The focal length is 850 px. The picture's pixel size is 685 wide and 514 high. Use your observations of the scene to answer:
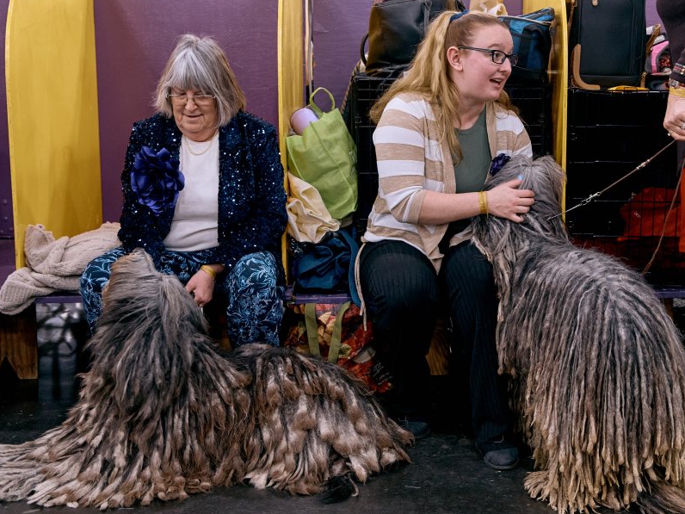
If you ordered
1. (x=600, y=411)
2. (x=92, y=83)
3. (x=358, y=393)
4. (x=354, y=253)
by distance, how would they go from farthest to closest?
1. (x=92, y=83)
2. (x=354, y=253)
3. (x=358, y=393)
4. (x=600, y=411)

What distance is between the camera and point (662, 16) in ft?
8.34

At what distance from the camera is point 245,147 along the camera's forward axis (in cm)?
296

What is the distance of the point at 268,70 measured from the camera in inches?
150

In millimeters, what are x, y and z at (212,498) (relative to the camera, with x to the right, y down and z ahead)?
(-358, 666, 2349)

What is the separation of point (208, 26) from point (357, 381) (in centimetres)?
194

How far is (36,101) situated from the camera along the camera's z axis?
3213 millimetres

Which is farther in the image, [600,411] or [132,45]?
[132,45]

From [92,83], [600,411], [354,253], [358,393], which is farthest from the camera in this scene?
[92,83]

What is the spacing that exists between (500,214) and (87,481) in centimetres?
142

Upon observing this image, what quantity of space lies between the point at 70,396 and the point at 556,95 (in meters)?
2.13

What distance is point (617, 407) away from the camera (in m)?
2.14

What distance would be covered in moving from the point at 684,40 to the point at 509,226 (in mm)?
744

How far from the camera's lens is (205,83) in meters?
2.86

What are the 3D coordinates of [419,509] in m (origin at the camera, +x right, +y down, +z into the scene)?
(0.21, 0.68, 2.28)

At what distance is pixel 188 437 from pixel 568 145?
5.67 feet

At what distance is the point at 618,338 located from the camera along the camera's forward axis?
2.15m

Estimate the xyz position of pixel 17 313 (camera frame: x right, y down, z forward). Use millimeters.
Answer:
(-1186, 208, 3146)

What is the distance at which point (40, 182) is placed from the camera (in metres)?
3.24

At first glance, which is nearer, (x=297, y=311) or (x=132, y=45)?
(x=297, y=311)

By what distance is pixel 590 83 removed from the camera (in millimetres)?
3080

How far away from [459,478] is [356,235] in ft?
3.48

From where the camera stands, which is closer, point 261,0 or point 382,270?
point 382,270
